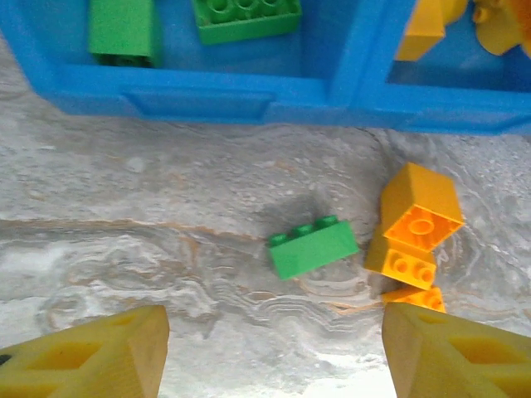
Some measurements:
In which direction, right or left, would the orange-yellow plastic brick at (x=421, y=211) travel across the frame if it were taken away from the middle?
right
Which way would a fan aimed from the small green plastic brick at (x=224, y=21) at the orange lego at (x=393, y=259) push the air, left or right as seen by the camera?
right
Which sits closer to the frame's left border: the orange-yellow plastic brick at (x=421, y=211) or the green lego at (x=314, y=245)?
the green lego
